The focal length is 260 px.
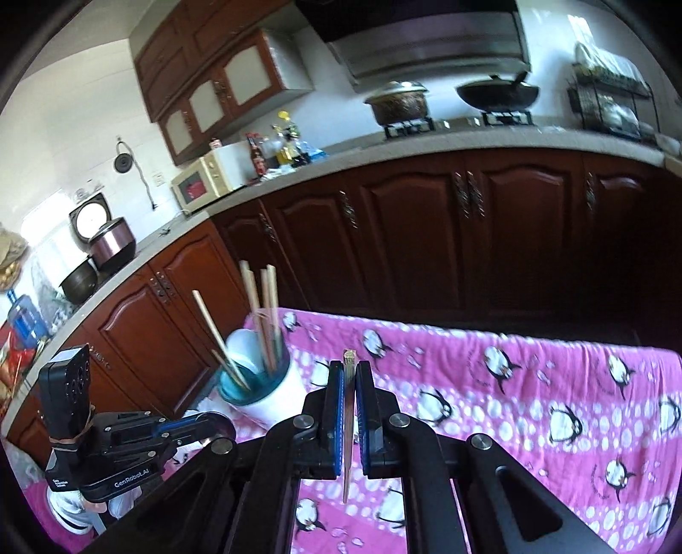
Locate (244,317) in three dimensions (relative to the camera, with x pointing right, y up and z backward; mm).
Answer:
(-574, -81, -1442)

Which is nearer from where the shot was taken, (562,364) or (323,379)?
(562,364)

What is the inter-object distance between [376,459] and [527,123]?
3.678 feet

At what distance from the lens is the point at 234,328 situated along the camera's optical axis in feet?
4.539

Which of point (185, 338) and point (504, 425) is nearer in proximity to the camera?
point (504, 425)

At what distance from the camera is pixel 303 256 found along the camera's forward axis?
1.131 m

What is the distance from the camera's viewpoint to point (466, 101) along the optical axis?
0.686 meters

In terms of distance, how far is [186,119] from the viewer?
112.7 cm

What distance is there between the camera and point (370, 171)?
77.0cm

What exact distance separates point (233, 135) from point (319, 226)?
114.7cm

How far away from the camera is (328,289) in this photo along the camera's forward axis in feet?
3.966

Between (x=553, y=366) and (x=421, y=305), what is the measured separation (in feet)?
2.627

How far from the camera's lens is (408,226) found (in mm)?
848

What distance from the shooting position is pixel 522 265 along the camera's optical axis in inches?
29.16

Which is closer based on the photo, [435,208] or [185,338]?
[435,208]

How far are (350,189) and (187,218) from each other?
1021 mm

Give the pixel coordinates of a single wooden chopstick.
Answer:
(348, 425)

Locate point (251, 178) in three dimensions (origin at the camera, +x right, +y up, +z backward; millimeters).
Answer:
(-557, 750, -1390)
